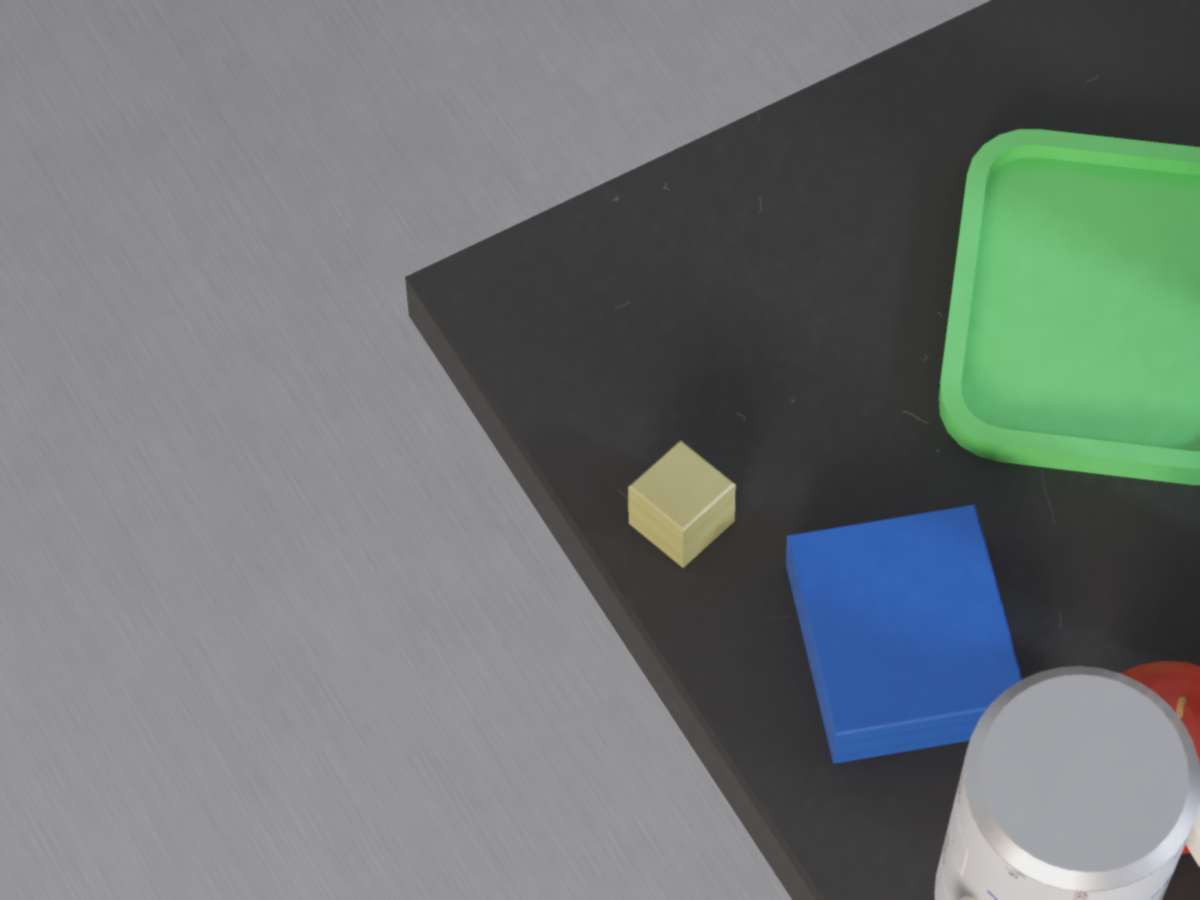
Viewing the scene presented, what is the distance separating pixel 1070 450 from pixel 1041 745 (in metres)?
0.333

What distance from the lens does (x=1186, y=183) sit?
155.5 centimetres

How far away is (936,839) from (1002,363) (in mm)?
193

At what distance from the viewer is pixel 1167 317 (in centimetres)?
152.3

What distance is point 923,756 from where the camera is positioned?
143.3 centimetres

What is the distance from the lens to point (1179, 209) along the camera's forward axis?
5.080 ft

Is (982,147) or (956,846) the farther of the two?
(982,147)

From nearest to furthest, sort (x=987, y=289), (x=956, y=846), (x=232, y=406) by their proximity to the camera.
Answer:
1. (x=956, y=846)
2. (x=987, y=289)
3. (x=232, y=406)

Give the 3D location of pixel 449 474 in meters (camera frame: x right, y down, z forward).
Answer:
(-0.091, 0.015, 2.537)

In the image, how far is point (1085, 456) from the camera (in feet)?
4.868

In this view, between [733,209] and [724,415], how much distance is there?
91 millimetres

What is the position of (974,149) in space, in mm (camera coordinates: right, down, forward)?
(141, -113, 1568)

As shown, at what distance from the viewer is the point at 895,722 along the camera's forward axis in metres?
1.416

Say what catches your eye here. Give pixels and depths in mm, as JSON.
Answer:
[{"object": "can", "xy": [1071, 793], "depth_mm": 1159}, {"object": "block", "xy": [681, 503], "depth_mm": 1457}]

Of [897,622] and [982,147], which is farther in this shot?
[982,147]

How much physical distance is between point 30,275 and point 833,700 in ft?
4.232

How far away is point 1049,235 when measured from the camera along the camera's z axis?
1.543 m

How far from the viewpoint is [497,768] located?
2.430 metres
